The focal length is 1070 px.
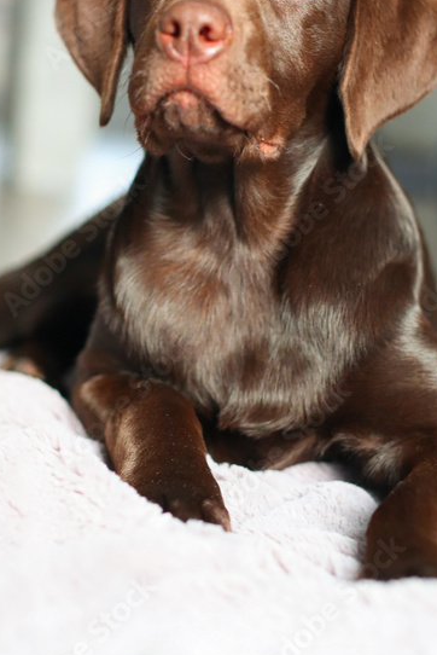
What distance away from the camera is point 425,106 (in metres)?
8.09

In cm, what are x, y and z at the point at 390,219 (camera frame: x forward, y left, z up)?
(161, -26, 16)

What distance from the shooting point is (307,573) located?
1128mm

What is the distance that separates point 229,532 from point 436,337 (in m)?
0.56

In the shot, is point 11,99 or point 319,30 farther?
point 11,99

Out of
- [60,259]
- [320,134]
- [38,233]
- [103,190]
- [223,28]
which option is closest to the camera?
[223,28]

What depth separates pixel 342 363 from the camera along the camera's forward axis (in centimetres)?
149

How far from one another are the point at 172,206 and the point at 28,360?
0.58 metres

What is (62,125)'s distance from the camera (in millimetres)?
5701

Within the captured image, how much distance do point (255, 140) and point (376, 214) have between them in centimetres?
25

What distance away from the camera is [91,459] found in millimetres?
1320

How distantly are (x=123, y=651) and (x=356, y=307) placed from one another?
656mm

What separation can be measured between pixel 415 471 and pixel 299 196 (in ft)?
1.54

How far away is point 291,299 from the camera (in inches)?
60.1

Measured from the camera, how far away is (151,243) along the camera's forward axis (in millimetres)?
1618

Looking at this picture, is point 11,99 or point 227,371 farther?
point 11,99

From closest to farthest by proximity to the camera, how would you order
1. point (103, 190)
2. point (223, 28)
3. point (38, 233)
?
1. point (223, 28)
2. point (38, 233)
3. point (103, 190)

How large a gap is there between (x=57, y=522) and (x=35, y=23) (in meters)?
4.77

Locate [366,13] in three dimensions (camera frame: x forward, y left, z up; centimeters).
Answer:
(153, -21, 45)

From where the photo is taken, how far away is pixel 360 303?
1.52m

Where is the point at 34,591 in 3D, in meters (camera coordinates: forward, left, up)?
(1.08, 0.18, -0.26)

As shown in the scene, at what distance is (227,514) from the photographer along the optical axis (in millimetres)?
1268
